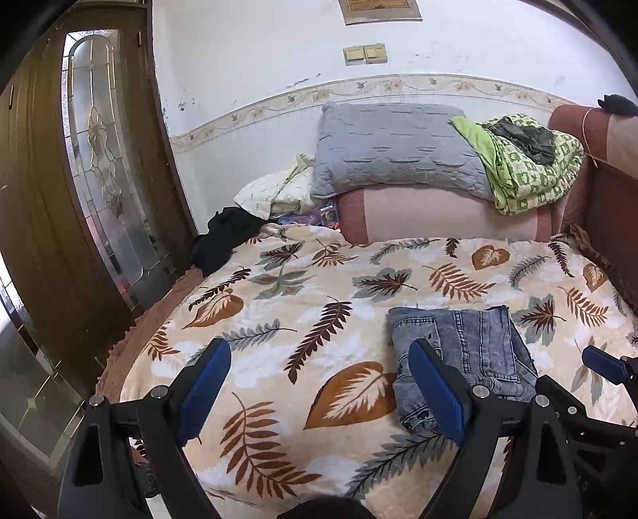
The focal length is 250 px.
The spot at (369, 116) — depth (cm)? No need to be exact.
approx. 72 cm

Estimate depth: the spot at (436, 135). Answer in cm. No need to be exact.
approx. 63 cm

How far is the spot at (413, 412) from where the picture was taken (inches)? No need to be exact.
approx. 10 in

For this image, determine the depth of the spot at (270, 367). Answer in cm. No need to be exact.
approx. 40 cm

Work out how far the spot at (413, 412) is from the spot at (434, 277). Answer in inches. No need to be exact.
approx. 15 in

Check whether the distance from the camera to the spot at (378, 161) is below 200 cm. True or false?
true

